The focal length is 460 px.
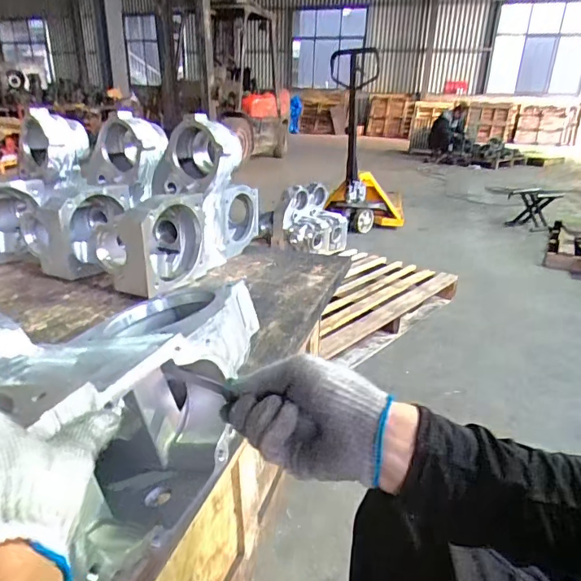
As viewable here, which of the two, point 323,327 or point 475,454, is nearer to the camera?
point 475,454

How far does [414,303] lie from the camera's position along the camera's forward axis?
74.08 inches

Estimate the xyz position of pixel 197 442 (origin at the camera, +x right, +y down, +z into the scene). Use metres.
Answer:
(-0.088, 0.143, 0.433)

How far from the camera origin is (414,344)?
1.848 metres

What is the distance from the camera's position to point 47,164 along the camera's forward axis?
1.113 m

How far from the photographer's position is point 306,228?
229.0 cm

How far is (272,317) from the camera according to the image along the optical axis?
2.717ft

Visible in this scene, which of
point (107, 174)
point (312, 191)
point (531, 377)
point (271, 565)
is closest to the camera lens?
point (271, 565)

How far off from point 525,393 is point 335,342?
66.1cm

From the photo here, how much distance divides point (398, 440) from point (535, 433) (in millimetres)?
1351

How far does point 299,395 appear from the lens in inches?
13.19

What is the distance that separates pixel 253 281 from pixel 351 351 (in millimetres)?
764

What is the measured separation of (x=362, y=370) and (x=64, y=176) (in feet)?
3.693

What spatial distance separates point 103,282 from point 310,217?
5.404 feet

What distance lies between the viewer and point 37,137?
3.628ft

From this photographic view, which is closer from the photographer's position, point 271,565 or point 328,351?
point 271,565

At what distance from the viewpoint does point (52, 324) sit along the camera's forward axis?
793 millimetres

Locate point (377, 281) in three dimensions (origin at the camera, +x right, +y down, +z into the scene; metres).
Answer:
(0.405, -0.043, 2.126)

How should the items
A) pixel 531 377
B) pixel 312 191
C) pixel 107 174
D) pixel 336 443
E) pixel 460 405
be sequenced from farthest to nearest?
1. pixel 312 191
2. pixel 531 377
3. pixel 460 405
4. pixel 107 174
5. pixel 336 443

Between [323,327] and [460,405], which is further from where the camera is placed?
[323,327]

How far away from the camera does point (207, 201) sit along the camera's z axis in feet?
3.335

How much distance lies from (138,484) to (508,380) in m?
1.511

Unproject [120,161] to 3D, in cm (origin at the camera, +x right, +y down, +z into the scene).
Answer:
(-41.0, -31.0, 110.6)
